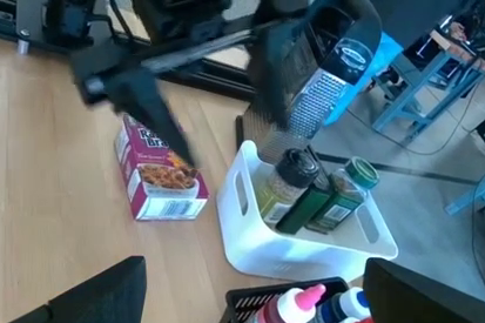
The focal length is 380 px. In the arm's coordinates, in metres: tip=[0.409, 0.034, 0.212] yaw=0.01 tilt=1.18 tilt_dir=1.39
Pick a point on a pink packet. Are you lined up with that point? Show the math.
Pink packet: pixel (157, 170)
Spot straight below the gripper: below the image
Error right in the image ≈ -0.002 m
Error up in the image ≈ 0.248 m
Image right, in the arm's axes = (cos(yaw), sin(yaw)) = (cos(0.01), sin(0.01)) = (1.000, 0.010)
Image up, in the arm's axes = (-sin(yaw), cos(yaw)) = (-0.010, 1.000)
Move = error right × image right + error up × image up = -0.002 × (1.000, 0.010) + 0.248 × (-0.010, 1.000) = (-0.004, 0.248) m
Target = tip + move = (0.409, 0.034) + (-0.004, 0.248) = (0.405, 0.282) m
Length of the move = √((-0.004)² + 0.248²) = 0.248 m
Lined up (within 0.02 m)? 0.248 ≥ 0.02, so no
